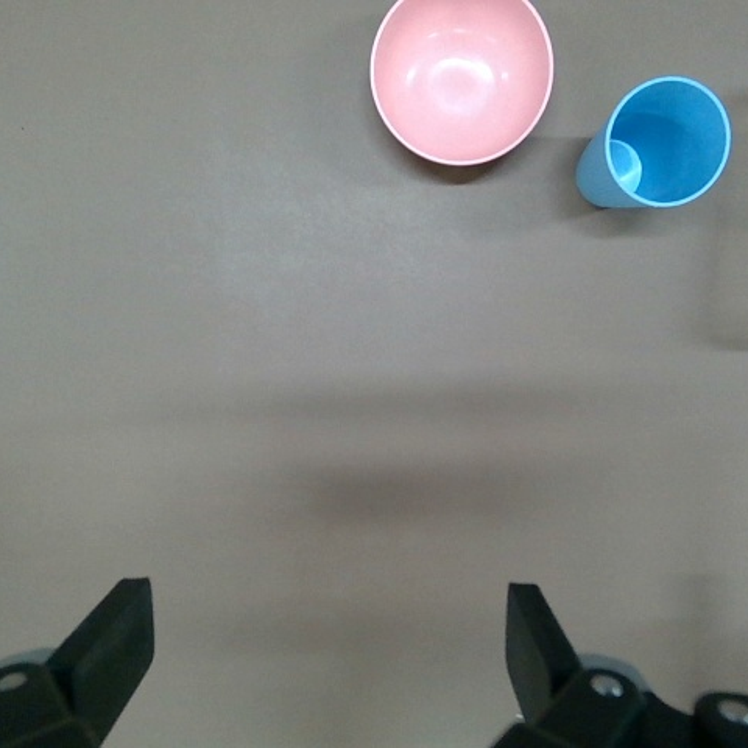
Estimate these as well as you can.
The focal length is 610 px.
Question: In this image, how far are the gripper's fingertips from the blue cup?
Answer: Close to 44.7 centimeters.

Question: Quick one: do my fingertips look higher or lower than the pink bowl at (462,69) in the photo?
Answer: The fingertips are lower in the photo.

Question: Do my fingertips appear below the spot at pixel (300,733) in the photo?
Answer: No.

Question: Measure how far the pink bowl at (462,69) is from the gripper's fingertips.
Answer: The gap is 44.4 centimeters.

